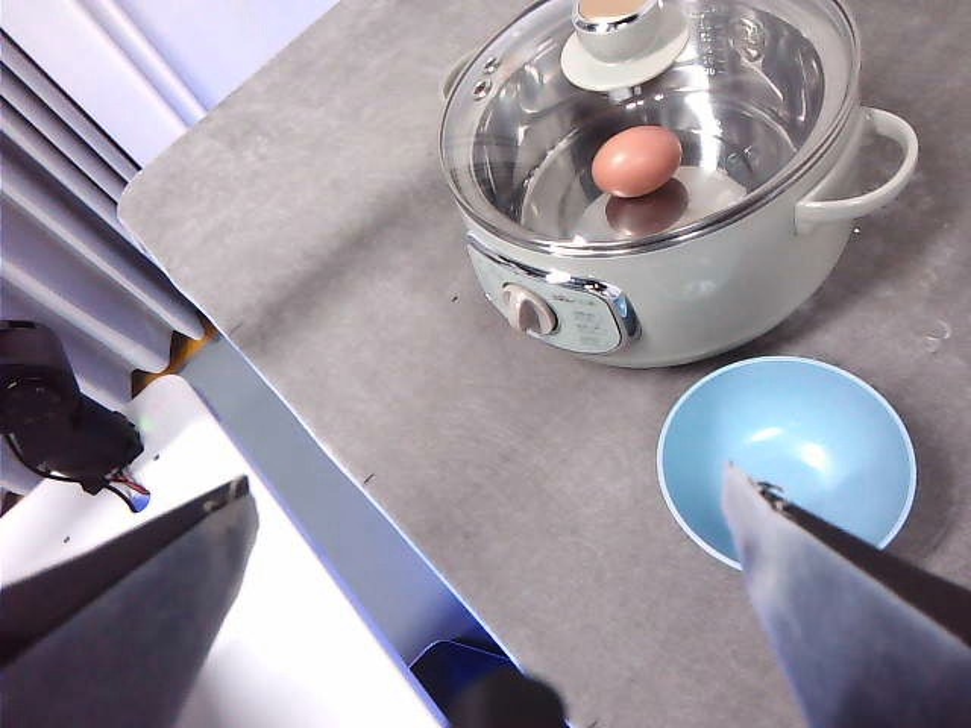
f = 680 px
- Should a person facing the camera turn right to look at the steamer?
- no
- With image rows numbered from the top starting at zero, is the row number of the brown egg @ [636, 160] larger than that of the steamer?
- no
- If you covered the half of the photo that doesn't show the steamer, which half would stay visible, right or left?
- right
